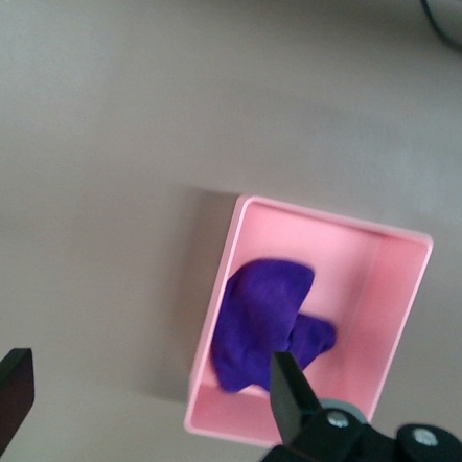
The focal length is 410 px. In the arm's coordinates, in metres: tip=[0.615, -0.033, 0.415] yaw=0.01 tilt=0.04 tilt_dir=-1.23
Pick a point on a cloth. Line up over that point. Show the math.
Cloth: pixel (260, 323)
Spot straight below the gripper: (168, 208)
Error right in the picture ≈ 0.128 m
Error up in the picture ≈ -0.160 m
Picture right, in the arm's axes = (cos(yaw), sin(yaw)) = (cos(0.01), sin(0.01)) = (1.000, 0.010)
Picture up, in the arm's axes = (-sin(yaw), cos(yaw)) = (-0.010, 1.000)
Move = error right × picture right + error up × picture up = 0.128 × (1.000, 0.010) + (-0.160) × (-0.010, 1.000) = (0.130, -0.159) m
Target = tip + move = (0.615, -0.033) + (0.130, -0.159) = (0.745, -0.192) m
Distance to move = √(0.130² + (-0.159)²) = 0.205 m
Lined up before the move (within 0.02 m)? 0.205 ≥ 0.02, so no
